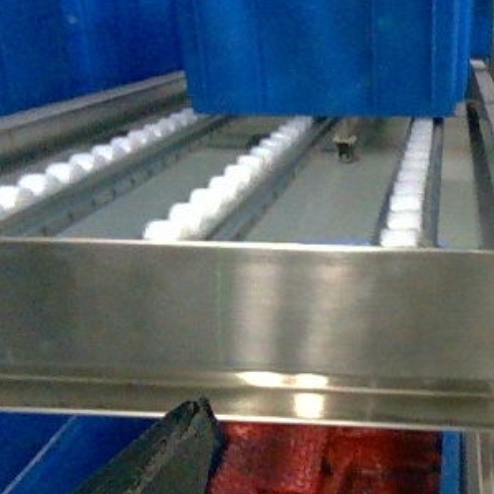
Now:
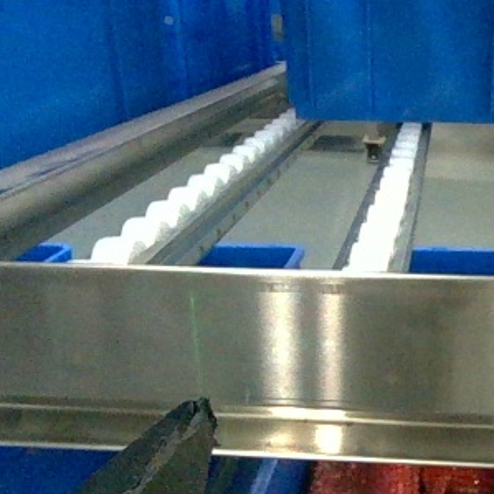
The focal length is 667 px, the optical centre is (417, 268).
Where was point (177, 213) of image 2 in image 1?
[16, 196]
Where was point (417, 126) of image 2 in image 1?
[305, 119]
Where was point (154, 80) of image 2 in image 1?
[51, 76]
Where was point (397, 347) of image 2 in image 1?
[135, 309]
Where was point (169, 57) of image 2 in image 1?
[70, 54]
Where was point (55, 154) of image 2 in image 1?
out of view
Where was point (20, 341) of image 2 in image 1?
out of view
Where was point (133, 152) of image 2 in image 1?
[0, 143]
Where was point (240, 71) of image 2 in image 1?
[160, 70]
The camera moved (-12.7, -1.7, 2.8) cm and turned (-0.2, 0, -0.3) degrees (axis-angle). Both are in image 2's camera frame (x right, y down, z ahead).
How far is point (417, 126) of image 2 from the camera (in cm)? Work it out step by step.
Match in image 1: (305, 119)
Lens distortion: small
Without the rotation = (305, 119) rotated by (0.2, 0, 0.3) degrees = (306, 116)
Shift in x = 306 − 417 = -111 px
Pixels from centre = 306 − 417 = -111 px
Depth = (focal length × move right − pixels from centre × move ahead) ÷ shift = (667 × (-12.7) − (-111) × 2.8) ÷ (-111) = (-8470.9 − (-310.8)) ÷ (-111) = -8160.1 ÷ (-111) = 73.5 cm
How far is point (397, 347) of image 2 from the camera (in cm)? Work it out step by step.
Match in image 1: (135, 309)
Lens distortion: small
Without the rotation = (135, 309) rotated by (0.2, 0, 0.3) degrees = (135, 305)
Shift in x = 135 − 397 = -262 px
Pixels from centre = 135 − 417 = -282 px
Depth = (focal length × move right − pixels from centre × move ahead) ÷ shift = (667 × (-12.7) − (-282) × 2.8) ÷ (-262) = (-8470.9 − (-789.6)) ÷ (-262) = -7681.3 ÷ (-262) = 29.3 cm
